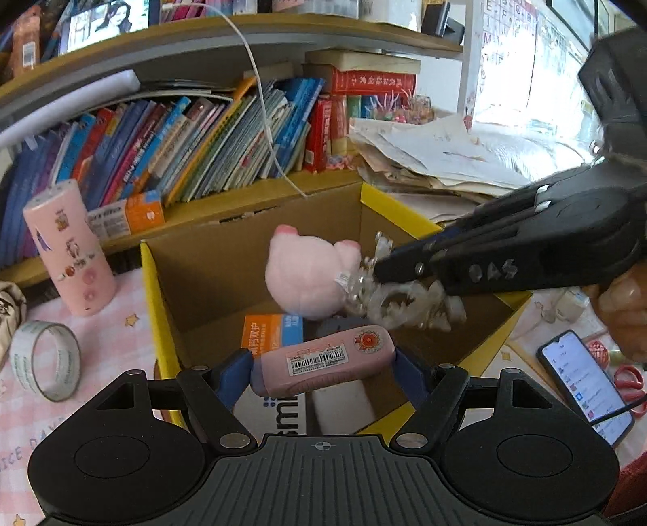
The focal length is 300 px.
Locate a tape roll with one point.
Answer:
(45, 360)

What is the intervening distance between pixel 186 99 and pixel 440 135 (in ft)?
1.539

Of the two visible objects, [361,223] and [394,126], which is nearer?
[361,223]

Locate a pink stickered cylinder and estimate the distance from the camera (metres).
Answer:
(69, 247), 0.253 metres

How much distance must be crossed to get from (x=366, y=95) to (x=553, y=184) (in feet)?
1.614

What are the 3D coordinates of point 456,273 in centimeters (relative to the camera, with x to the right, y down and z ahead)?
(4.8, -0.2, 10.5)

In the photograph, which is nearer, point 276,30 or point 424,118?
point 276,30

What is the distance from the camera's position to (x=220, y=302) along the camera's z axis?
0.302 metres

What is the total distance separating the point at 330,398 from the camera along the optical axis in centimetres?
22.3

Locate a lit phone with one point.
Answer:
[582,384]

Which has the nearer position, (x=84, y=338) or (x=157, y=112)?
(x=84, y=338)

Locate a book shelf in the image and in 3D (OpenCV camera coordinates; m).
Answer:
[202, 142], at (-0.189, -0.213, 0.405)

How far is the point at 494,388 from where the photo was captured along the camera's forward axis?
8.3 centimetres

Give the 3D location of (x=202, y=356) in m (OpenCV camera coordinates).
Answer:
(-0.122, 0.075, 0.276)

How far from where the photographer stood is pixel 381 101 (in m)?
0.514

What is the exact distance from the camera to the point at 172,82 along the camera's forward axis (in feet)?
1.116

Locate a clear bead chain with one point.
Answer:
(404, 302)

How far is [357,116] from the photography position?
54.0 cm

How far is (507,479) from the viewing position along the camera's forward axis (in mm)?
42

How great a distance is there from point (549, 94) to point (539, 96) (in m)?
0.154

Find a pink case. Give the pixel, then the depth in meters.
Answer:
[320, 356], 0.139 meters

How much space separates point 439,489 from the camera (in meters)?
0.044

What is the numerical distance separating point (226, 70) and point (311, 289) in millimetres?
477
